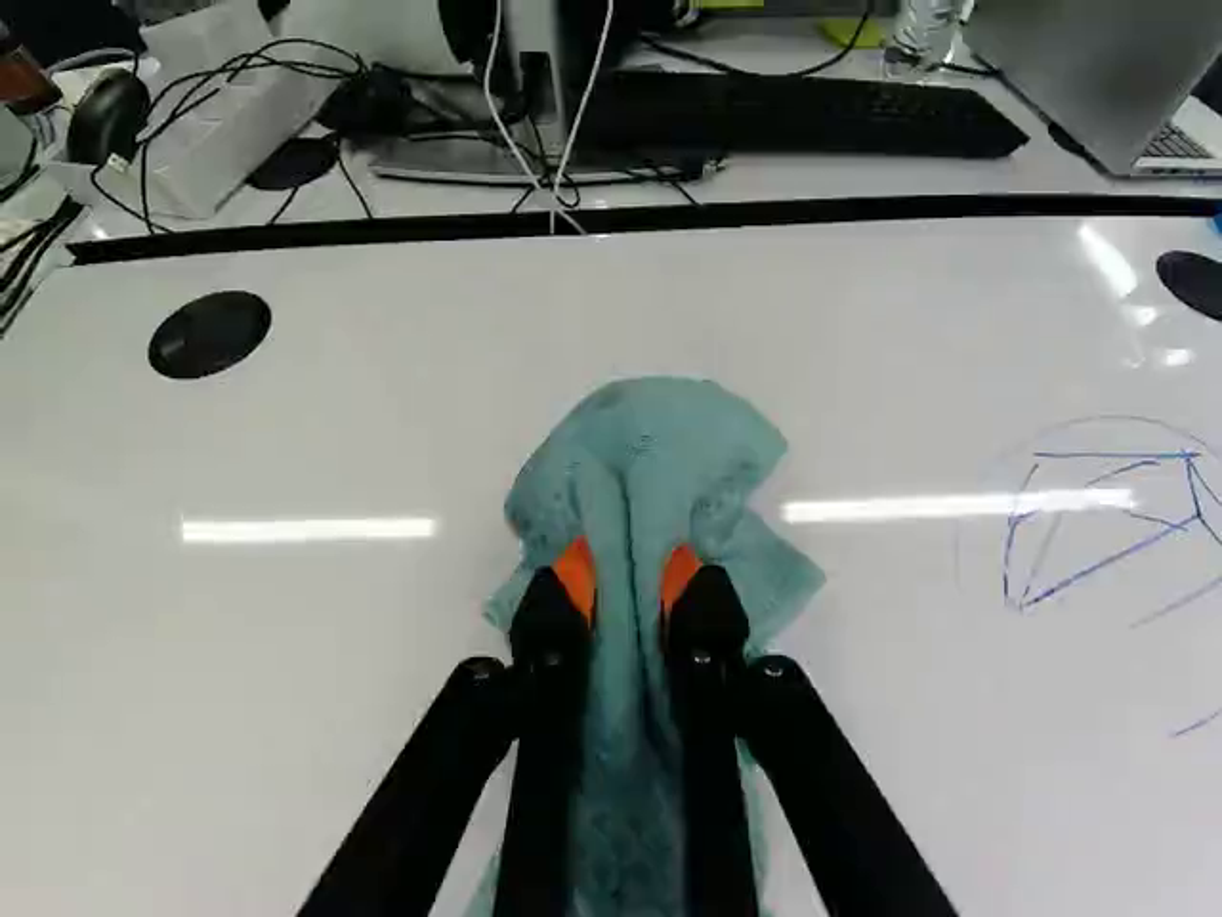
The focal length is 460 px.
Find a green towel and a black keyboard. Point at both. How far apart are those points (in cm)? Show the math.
Green towel: at (655, 463), depth ~ 15.2 cm
Black keyboard: at (642, 109), depth ~ 42.1 cm
Difference in the image plane ~ 33.6 cm
Depth difference = 42.1 - 15.2 = 26.9 cm
Distance = sqrt(difference in the image plane**2 + depth difference**2) = sqrt(33.6**2 + 26.9**2) = 43.0 cm
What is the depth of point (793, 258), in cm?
38.7
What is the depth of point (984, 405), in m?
0.318
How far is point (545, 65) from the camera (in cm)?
37.0
